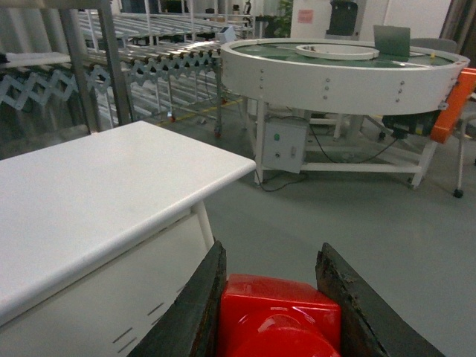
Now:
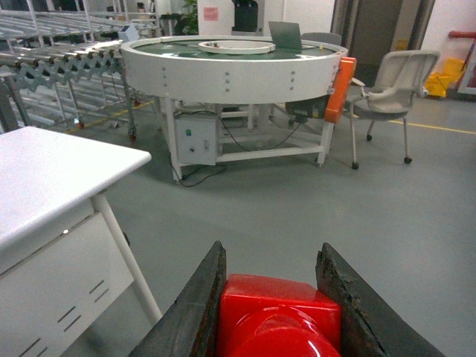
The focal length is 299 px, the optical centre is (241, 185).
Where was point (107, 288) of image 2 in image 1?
hidden
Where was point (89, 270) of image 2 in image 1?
[180, 269]
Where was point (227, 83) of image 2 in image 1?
[326, 90]
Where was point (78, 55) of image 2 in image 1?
[181, 54]
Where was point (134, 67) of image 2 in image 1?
[232, 68]
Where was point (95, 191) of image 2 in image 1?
[203, 196]
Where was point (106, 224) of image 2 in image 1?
[200, 226]
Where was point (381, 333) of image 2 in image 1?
on the gripper
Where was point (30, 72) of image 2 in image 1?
[141, 68]
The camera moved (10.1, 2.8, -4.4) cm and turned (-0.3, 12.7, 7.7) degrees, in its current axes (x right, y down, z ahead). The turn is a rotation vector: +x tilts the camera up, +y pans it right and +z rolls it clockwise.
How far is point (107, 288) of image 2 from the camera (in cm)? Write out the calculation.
In image 1: hidden, so can't triangulate
Depth: about 85.6 cm
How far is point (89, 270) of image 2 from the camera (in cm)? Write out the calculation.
In image 1: (180, 269)
Lens distortion: small
Without the rotation = (180, 269) rotated by (0.3, -12.7, -7.7) degrees = (120, 286)
Parallax in x = 120 - 89 = 31 px
Pixels from centre = 120 - 241 = -121 px
Depth = (focal length * move right - pixels from centre * move ahead) / parallax = (299 * 10.1 - (-121) * (-4.4)) / 31 = (3019.9 - 532.4) / 31 = 2487.5 / 31 = 80.2 cm
